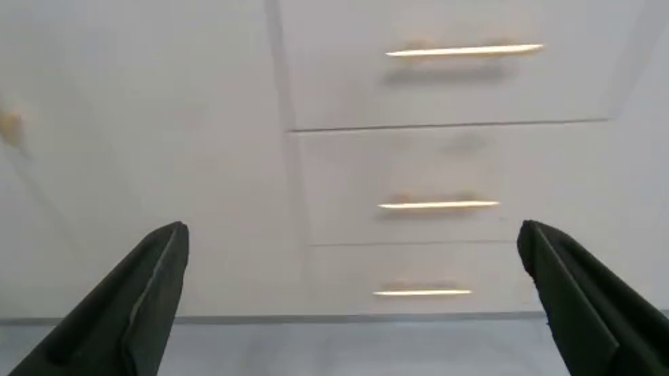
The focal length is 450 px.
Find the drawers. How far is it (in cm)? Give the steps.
Location: (462, 94)
Edges: (287, 64), (631, 64)
Size in the image = 631 − 287 = 344 px
Actual size ≈ 41.2 cm
Distance from the camera = focal length × actual size / size in the image = 450 × 41.2 / 344 = 53.9 cm
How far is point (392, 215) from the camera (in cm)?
71.1
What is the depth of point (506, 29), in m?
0.492
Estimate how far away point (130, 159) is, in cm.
61.6
